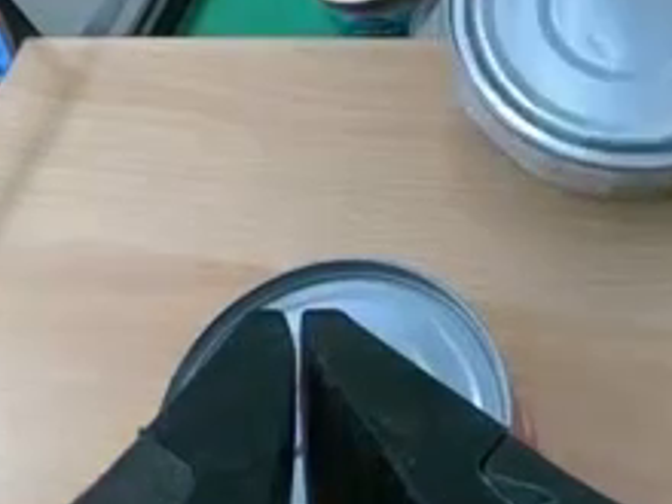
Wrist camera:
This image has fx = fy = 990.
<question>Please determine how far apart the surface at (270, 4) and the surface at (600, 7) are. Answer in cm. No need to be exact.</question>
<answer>38</answer>
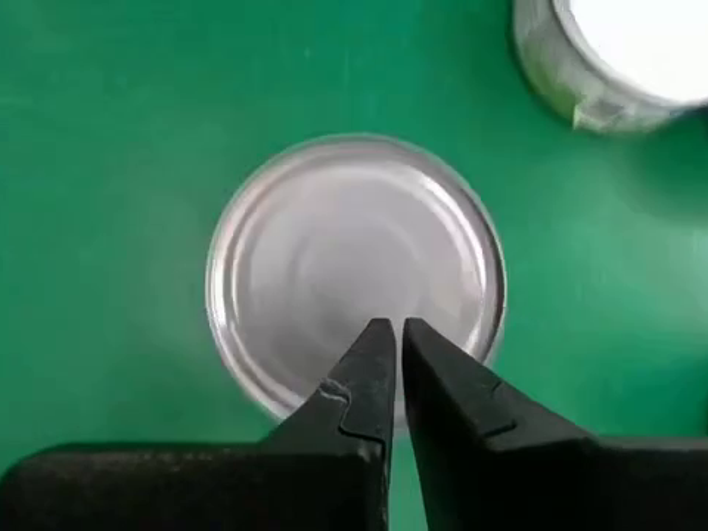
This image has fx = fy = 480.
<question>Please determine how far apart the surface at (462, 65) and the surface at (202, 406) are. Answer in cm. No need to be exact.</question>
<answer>17</answer>
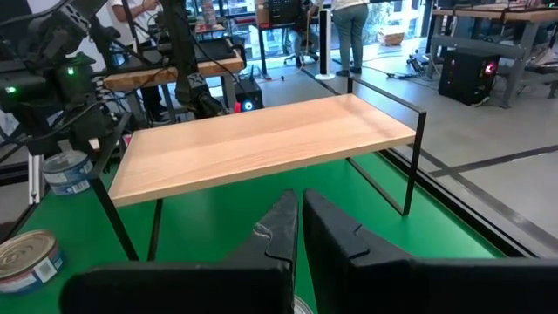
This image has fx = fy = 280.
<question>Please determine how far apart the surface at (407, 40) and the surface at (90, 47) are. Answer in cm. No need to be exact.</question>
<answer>393</answer>
